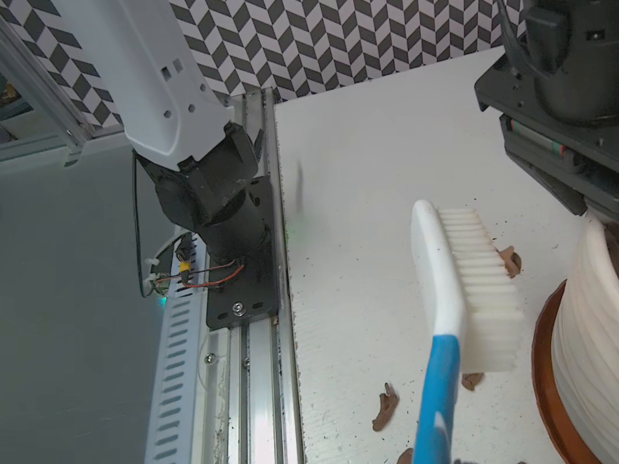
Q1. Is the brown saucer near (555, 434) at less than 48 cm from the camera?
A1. Yes

